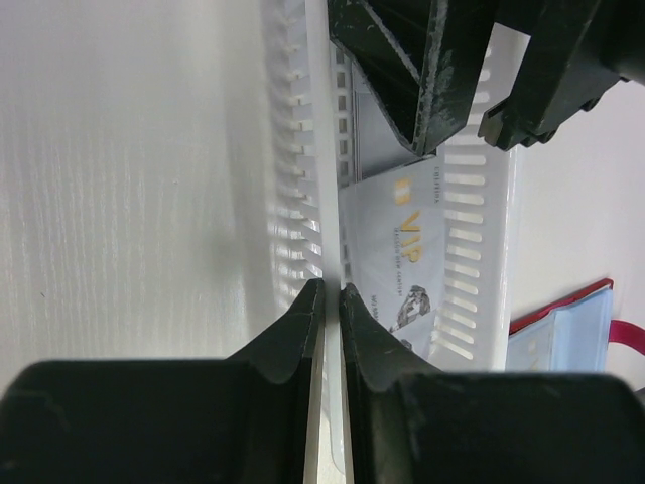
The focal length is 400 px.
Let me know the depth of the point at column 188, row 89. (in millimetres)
Approximately 145 mm.
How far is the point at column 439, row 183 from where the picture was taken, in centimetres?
Approximately 20.6 cm.
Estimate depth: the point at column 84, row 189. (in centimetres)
Approximately 13.5 cm.
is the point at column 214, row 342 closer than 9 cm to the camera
No.
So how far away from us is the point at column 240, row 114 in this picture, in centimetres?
Approximately 15.5 cm.
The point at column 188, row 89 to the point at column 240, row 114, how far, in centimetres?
Approximately 2.1 cm.
